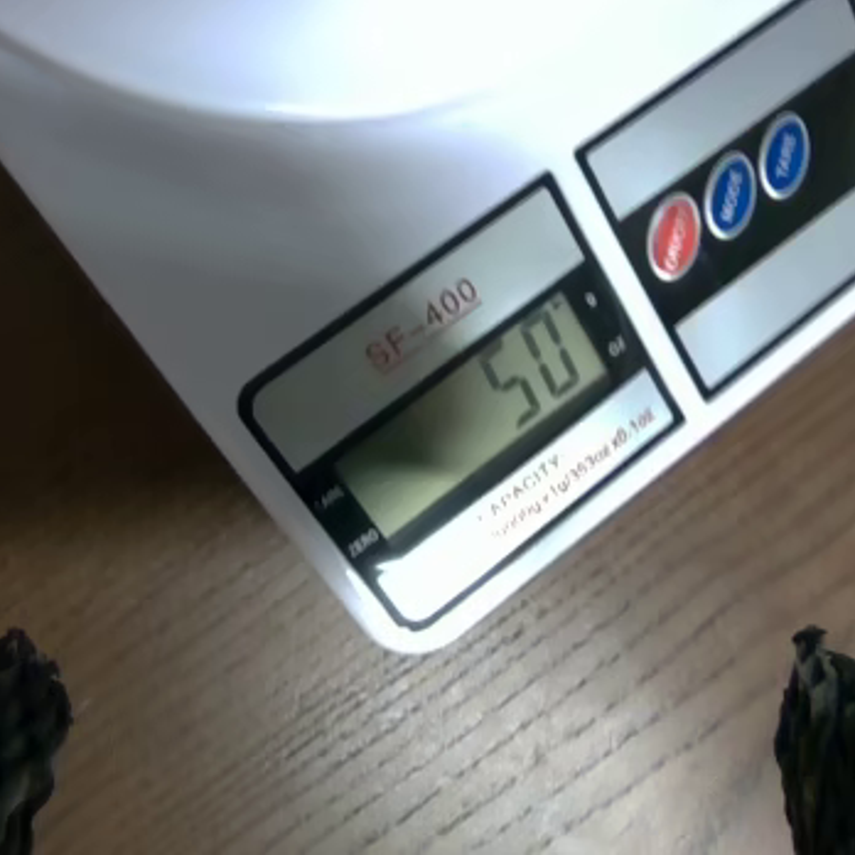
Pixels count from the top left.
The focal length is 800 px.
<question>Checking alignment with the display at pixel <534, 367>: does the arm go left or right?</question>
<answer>right</answer>
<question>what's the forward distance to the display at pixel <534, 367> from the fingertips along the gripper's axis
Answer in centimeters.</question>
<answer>6.3 cm</answer>
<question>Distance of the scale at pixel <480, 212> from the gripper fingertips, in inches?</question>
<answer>3.2 in</answer>
